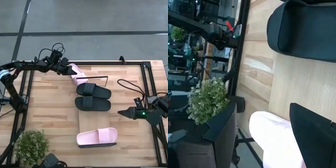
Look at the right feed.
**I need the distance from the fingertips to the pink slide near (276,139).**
6.0 inches

